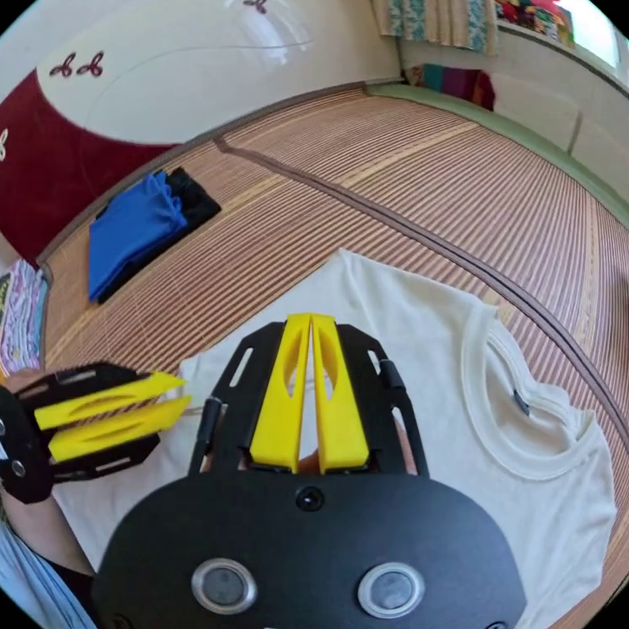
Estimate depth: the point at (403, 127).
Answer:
53.8 centimeters
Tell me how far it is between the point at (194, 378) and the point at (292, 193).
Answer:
37.3 centimeters
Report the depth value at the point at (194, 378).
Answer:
23.1 centimeters
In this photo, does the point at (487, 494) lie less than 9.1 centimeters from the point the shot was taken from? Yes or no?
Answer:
No
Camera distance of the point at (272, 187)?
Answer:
45.1 centimeters
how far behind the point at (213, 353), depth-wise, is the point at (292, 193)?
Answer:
17.8 centimeters
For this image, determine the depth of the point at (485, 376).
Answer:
18.9 centimeters
